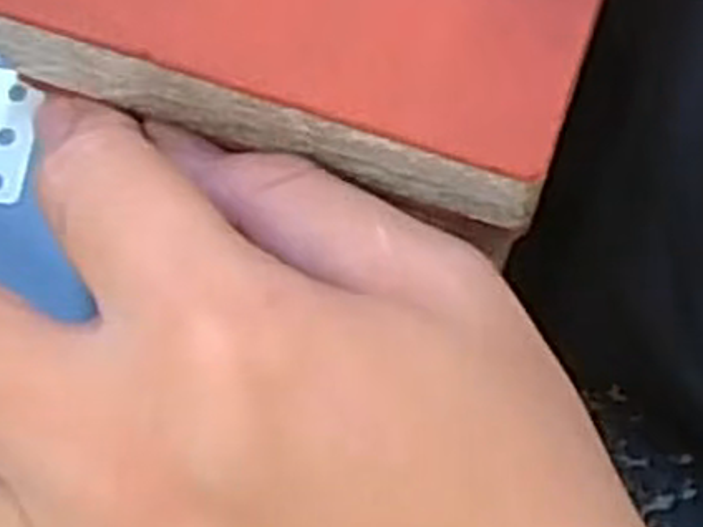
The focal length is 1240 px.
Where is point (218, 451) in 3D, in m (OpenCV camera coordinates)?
(-0.019, 0.027, 0.187)

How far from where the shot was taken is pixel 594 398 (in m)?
0.516

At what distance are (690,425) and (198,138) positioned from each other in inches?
12.69

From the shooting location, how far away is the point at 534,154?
0.219 metres

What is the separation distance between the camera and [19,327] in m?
0.202

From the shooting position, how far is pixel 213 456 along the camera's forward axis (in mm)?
187

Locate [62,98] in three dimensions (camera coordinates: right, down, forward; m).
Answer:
(-0.059, -0.034, 0.264)

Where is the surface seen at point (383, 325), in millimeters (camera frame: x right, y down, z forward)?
(5, 10, 200)

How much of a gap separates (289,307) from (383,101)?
49 millimetres

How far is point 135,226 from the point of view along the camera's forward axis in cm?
20.2

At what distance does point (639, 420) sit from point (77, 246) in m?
0.350

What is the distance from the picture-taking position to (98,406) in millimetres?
195

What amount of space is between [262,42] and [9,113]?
0.069 metres

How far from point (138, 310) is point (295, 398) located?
2.9 cm

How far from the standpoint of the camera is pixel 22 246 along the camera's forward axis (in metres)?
0.263

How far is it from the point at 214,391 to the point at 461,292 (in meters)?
0.053

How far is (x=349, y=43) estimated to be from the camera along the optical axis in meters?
0.228

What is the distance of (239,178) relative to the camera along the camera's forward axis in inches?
9.38
